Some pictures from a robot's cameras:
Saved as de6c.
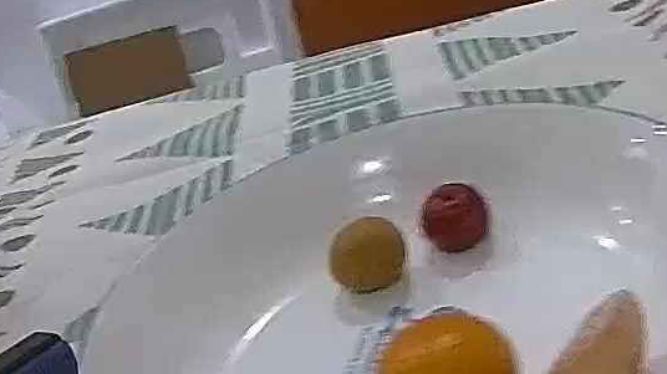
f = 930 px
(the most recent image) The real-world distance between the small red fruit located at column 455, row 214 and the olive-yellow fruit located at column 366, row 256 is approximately 3.5 cm.
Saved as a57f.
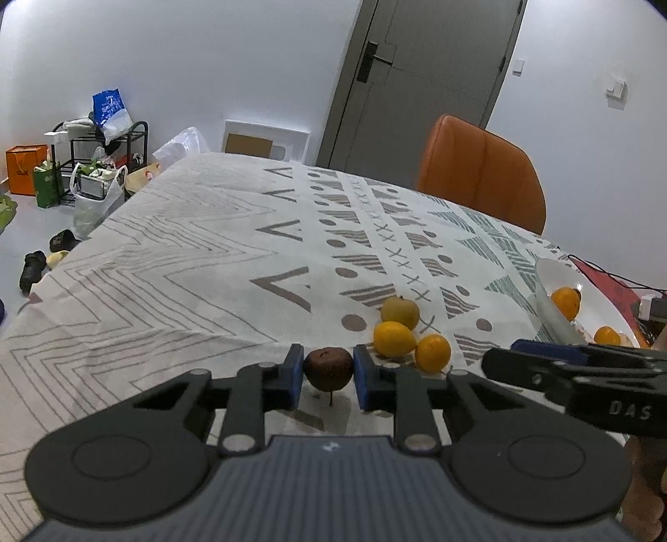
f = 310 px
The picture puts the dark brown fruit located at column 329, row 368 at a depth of 13.1 cm.
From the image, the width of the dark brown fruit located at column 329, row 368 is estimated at 2.2 cm.
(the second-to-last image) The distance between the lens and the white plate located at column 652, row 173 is 30.0 cm.
